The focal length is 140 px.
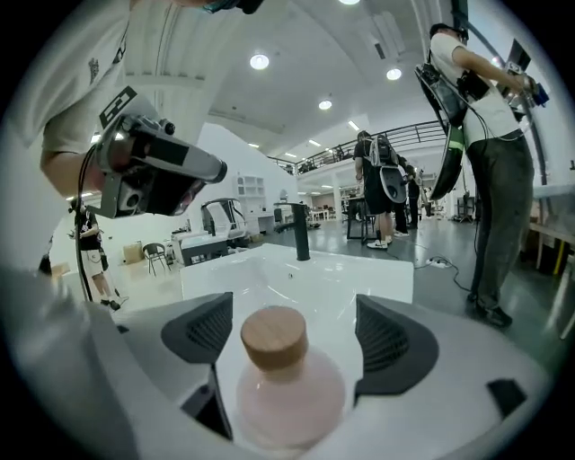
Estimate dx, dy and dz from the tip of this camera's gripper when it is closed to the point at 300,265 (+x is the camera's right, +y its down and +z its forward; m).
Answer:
(0.038, 0.056, 0.296)

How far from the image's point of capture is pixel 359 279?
27.6 centimetres

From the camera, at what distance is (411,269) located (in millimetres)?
250

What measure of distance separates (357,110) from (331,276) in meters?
7.77

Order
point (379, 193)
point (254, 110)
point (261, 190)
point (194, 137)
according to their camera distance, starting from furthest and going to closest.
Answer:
point (254, 110) > point (261, 190) > point (194, 137) > point (379, 193)

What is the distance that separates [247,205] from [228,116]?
531.6cm

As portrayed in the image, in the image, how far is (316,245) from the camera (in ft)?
7.98

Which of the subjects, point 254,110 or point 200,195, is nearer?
point 200,195

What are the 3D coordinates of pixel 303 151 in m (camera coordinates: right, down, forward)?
(0.823, -5.029, 7.978)

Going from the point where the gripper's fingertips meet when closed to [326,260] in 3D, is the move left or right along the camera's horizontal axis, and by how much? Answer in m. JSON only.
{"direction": "right", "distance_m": 0.115}

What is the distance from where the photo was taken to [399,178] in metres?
1.31

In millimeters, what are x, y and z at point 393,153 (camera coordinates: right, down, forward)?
(1291, -963, 1331)

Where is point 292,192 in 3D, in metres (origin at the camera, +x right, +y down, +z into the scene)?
(0.092, -1.661, 5.961)

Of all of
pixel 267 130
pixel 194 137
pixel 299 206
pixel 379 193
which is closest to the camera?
pixel 299 206

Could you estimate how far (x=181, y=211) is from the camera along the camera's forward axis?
0.503 feet

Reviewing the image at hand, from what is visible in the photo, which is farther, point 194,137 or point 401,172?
point 194,137

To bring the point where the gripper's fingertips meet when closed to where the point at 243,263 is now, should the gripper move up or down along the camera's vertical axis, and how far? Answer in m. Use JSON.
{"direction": "down", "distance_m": 0.074}

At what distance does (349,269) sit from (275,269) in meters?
0.22

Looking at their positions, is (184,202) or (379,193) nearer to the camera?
(184,202)

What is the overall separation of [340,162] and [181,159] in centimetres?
705.1

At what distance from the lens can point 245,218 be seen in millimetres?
3709

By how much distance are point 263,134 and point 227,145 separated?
4936 millimetres

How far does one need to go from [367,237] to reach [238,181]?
3761mm

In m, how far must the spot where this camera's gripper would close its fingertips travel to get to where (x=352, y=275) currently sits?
0.25

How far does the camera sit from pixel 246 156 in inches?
164.81

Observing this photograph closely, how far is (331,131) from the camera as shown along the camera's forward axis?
6471 millimetres

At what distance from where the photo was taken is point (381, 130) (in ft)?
14.57
